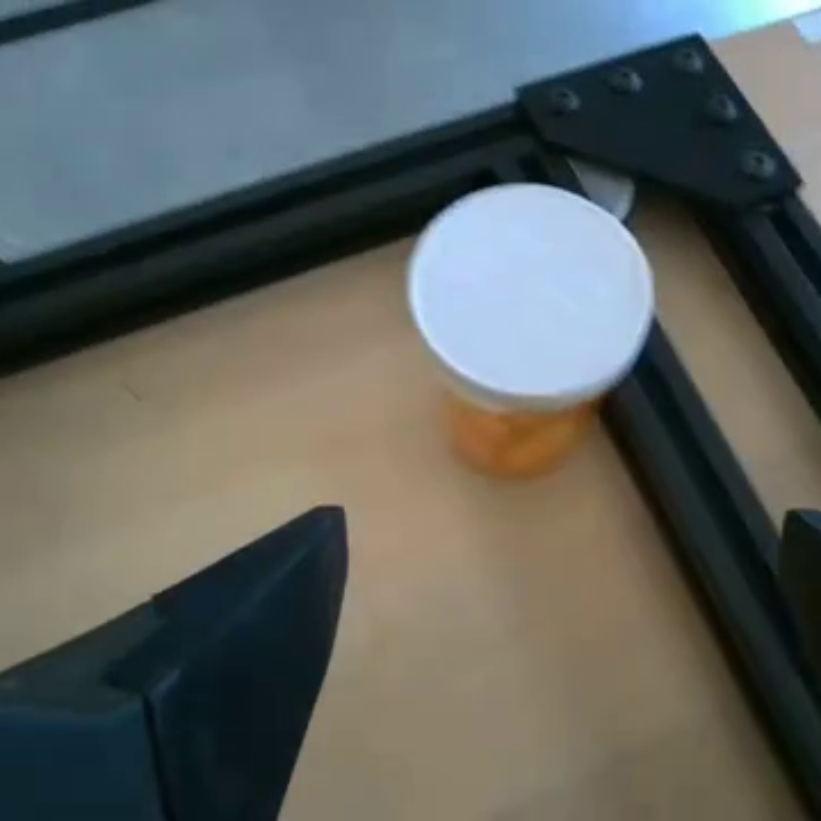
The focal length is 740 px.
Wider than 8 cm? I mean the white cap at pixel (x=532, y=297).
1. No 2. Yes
1
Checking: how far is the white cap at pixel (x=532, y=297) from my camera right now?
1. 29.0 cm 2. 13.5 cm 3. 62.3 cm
2
